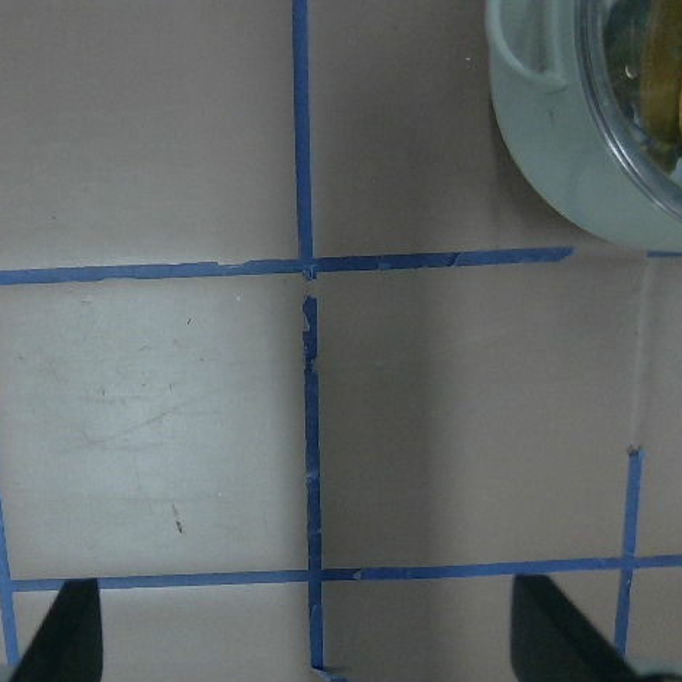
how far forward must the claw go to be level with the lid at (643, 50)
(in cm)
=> 25.7 cm.
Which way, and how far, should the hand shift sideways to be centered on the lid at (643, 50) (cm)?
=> Right by 21.6 cm.
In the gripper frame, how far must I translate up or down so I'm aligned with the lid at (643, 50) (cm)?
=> Up by 20.6 cm.
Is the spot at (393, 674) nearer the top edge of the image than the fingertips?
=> No.
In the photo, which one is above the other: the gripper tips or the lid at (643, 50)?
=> The lid at (643, 50).
